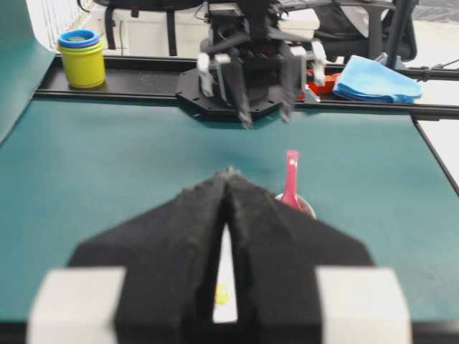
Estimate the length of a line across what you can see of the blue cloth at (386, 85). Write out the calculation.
Physical size ≈ 15.4 cm
Opposite edges: (340, 74), (421, 94)
Size in pixels = sqrt((421 - 340)^2 + (94 - 74)^2) = 83 px
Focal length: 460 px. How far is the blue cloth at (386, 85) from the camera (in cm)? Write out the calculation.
Depth = focal length * physical size / size in pixels = 460 * 15.4 / 83 = 85.3 cm
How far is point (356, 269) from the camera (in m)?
0.064
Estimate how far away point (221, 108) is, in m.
0.759
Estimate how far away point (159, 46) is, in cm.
200.8
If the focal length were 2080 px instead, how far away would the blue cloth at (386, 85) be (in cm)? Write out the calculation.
Depth = focal length * physical size / size in pixels = 2080 * 15.4 / 83 = 385.9 cm
